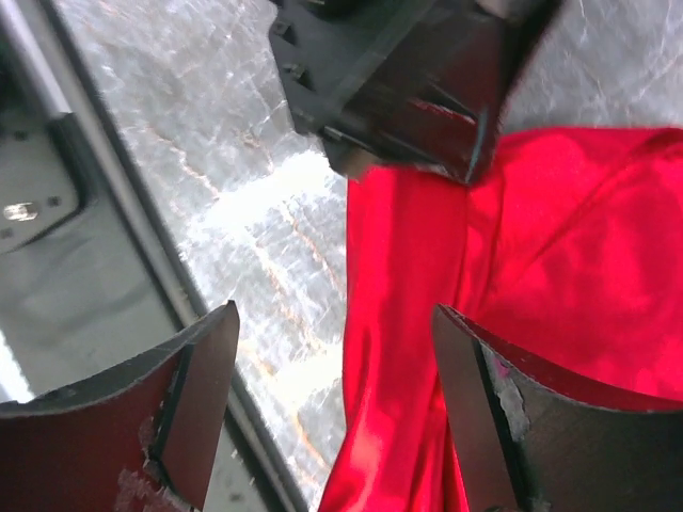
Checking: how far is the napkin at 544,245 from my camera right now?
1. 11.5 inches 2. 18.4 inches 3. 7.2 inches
3
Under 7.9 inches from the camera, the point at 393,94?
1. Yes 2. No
1
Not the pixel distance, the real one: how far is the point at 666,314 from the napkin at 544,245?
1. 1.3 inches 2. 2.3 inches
2
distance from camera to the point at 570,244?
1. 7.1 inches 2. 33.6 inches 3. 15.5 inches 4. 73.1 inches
1
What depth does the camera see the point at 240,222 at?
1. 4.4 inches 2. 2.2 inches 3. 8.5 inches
3
